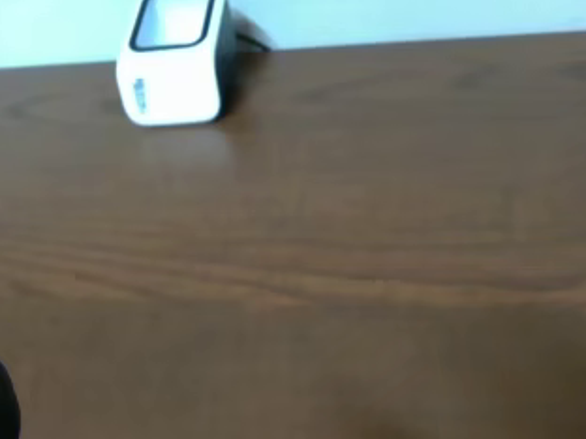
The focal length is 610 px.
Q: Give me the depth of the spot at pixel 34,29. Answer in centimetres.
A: Approx. 66.5 cm
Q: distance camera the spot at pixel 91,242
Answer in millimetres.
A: Approx. 427 mm
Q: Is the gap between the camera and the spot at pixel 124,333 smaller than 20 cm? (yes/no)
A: No
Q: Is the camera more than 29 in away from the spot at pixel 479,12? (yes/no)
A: No
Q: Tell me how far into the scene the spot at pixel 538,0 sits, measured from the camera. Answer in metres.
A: Approx. 0.540 m
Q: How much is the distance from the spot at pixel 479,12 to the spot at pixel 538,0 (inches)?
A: Approx. 2.1 in
